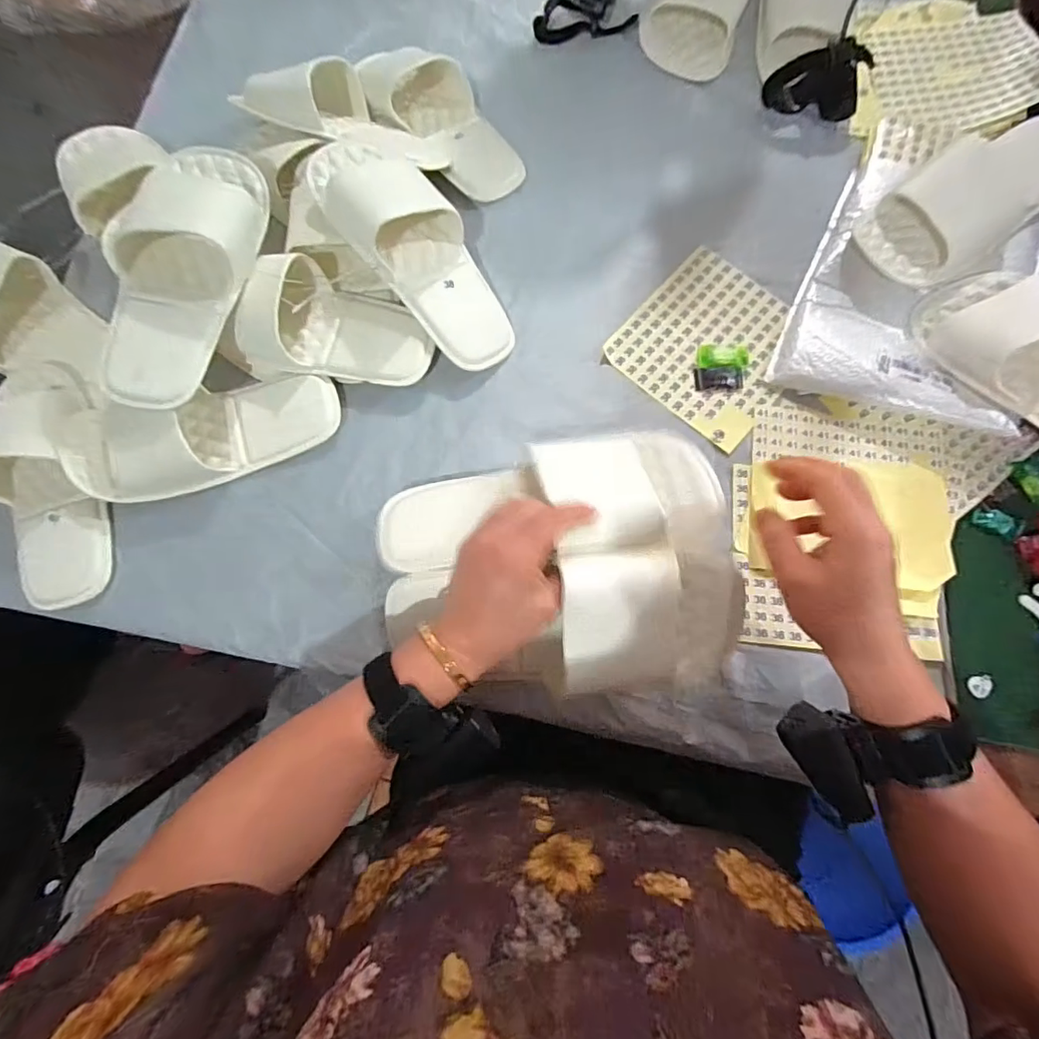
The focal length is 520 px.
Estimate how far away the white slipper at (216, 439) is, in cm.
46.1
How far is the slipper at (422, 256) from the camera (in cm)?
47.8
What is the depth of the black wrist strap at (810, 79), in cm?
55.8
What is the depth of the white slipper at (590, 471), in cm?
41.1
